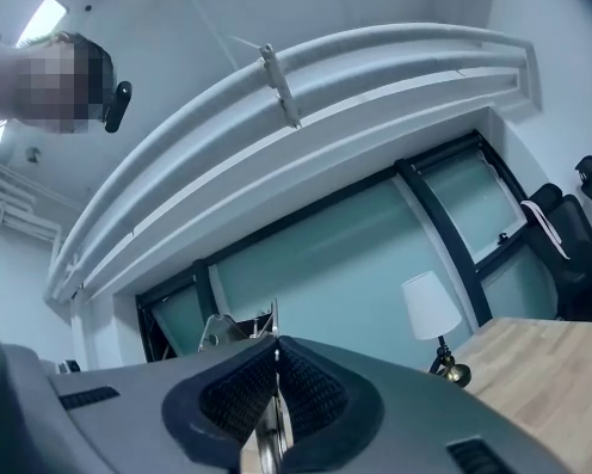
Q: Report the depth value at the lamp seen at (430,311). A rough figure will do. Write numbers in words.
A: forty-four centimetres
Q: Which is at a greater distance from the camera, point (171,356) or point (398,258)?
A: point (171,356)
Q: Find the depth of point (376,274). A rough figure will do. Write numbers in words.
A: one hundred seven centimetres
